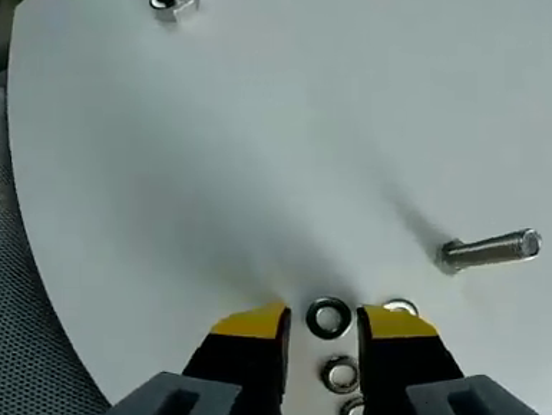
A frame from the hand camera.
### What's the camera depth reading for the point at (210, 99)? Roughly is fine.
0.16 metres

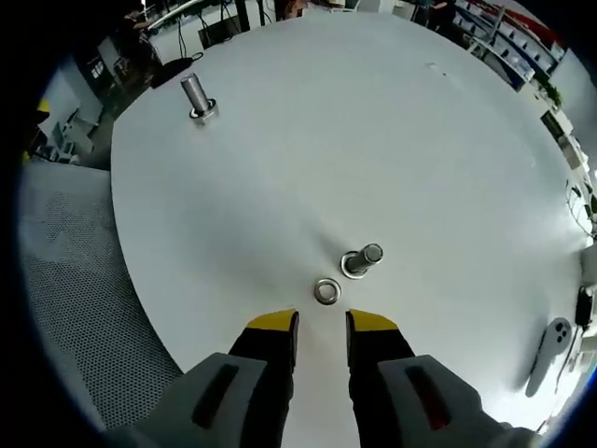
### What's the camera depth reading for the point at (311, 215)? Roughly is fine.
0.15 metres

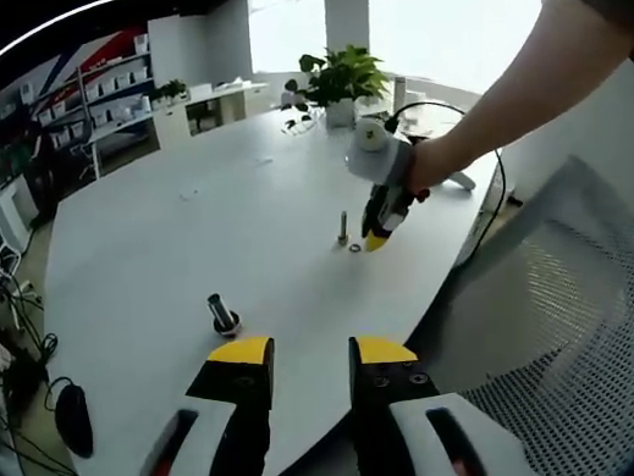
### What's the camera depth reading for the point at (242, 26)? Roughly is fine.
3.32 metres

